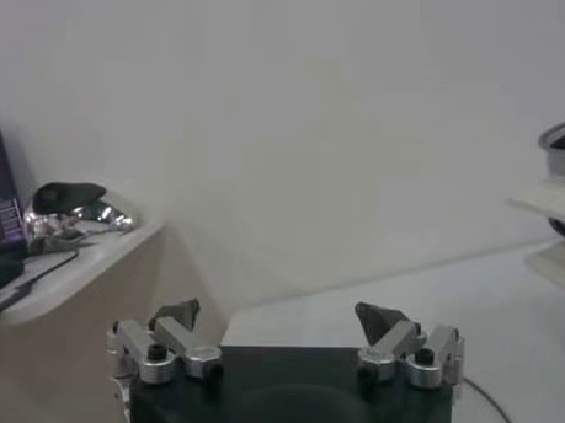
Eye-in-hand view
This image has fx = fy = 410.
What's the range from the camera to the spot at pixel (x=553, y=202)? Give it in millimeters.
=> 291 millimeters
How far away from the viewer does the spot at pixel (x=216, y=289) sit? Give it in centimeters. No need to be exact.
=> 75 centimeters
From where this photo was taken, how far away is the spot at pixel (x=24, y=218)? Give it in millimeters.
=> 664 millimeters
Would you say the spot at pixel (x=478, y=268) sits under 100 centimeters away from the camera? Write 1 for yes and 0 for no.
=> 1
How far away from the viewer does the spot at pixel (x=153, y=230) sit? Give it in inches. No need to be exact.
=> 26 inches
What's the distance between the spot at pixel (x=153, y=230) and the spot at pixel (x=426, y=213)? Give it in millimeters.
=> 456 millimeters
